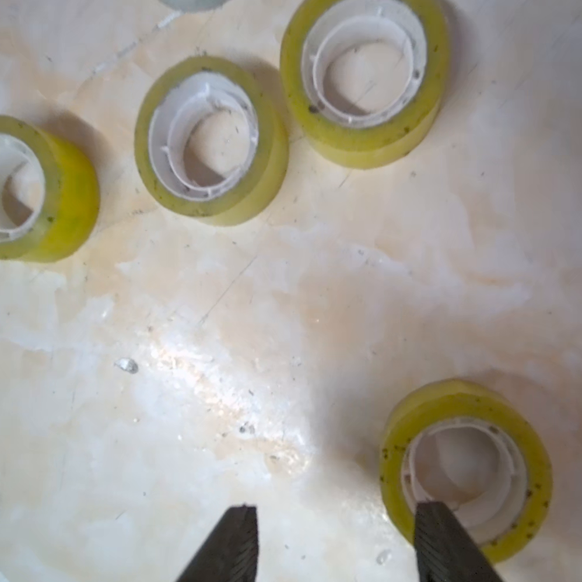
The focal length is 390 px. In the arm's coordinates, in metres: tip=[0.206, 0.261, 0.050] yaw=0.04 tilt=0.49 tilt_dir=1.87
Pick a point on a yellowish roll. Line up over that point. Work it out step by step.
Yellowish roll: at (368, 6)
Going straight down, the gripper lands at: (346, 472)
Error right in the image: about 0.008 m
Error up in the image: about 0.137 m
Image right, in the arm's axes = (cos(yaw), sin(yaw)) = (cos(0.04), sin(0.04)) = (0.999, 0.040)
Image up, in the arm's axes = (-sin(yaw), cos(yaw)) = (-0.040, 0.999)
Move = error right * image right + error up * image up = 0.008 * (0.999, 0.040) + 0.137 * (-0.040, 0.999) = (0.003, 0.137) m
New position = tip + move = (0.206, 0.261) + (0.003, 0.137) = (0.209, 0.398) m
Distance to move = sqrt(0.003^2 + 0.137^2) = 0.137 m
Already lined up (within 0.02 m)? 0.137 >= 0.02, so no
